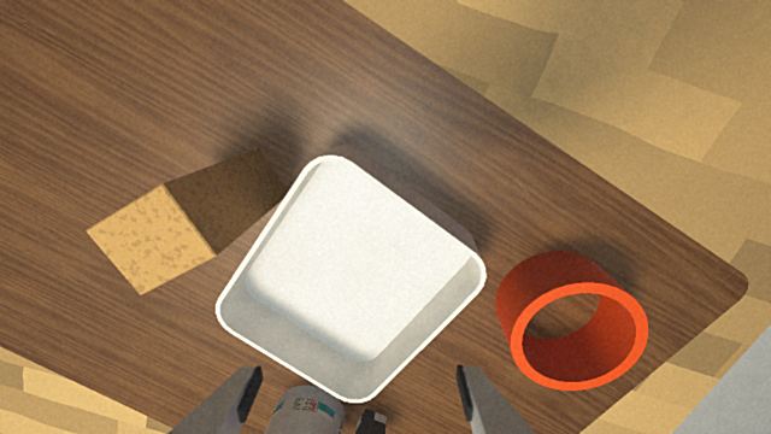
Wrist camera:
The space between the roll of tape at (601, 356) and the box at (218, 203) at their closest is 185 mm.
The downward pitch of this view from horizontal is 70 deg.
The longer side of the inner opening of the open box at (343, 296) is 159 mm.
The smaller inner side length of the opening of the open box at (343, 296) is 137 mm.
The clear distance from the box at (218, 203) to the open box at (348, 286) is 4 mm.
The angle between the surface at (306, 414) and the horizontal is 90 deg.
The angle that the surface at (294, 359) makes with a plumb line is 1 deg.
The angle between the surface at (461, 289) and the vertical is 0 deg.
